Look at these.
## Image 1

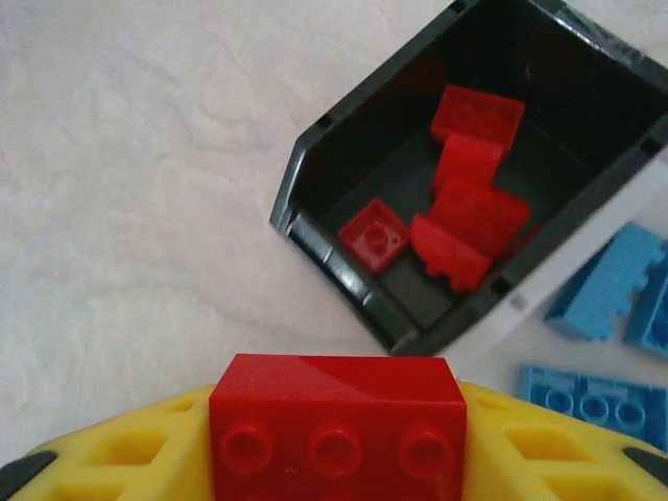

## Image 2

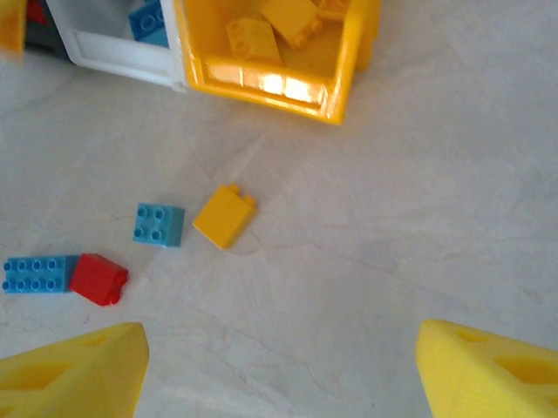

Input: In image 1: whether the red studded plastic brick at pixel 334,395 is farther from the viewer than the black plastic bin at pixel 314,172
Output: no
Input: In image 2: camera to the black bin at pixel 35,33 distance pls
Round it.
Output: approximately 12 inches
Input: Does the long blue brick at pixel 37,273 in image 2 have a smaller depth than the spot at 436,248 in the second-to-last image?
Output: no
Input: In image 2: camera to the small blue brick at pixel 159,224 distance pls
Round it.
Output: approximately 10 inches
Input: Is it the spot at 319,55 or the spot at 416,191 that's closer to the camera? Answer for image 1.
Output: the spot at 416,191
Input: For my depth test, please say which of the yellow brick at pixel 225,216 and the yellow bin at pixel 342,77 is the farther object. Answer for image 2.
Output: the yellow brick
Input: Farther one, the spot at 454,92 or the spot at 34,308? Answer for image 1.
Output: the spot at 34,308
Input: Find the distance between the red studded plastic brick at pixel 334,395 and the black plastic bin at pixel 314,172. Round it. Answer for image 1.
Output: approximately 6 inches
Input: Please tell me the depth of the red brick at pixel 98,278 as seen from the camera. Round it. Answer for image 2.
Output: approximately 11 inches
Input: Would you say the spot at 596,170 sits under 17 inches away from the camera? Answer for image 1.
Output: yes
